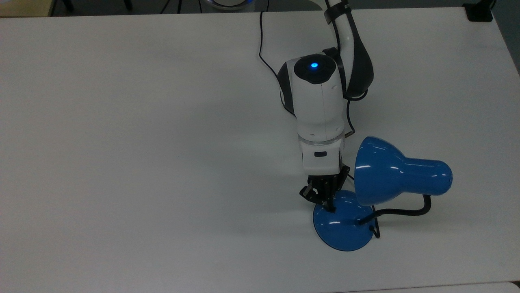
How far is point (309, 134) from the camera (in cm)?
64.6
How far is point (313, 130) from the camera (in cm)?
63.8
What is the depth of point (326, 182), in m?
0.740
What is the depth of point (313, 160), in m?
0.641
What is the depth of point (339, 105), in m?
0.618
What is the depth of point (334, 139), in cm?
65.0
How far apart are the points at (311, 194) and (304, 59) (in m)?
0.284
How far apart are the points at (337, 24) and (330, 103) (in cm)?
18.0
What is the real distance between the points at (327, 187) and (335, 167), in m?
0.137
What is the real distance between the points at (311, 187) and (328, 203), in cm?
8.1
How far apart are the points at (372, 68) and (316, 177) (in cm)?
23.4
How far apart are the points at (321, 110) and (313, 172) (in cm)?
11.1
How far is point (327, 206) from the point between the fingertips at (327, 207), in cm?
1.6
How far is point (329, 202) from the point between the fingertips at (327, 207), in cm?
2.8
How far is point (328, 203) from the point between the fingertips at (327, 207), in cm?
3.0
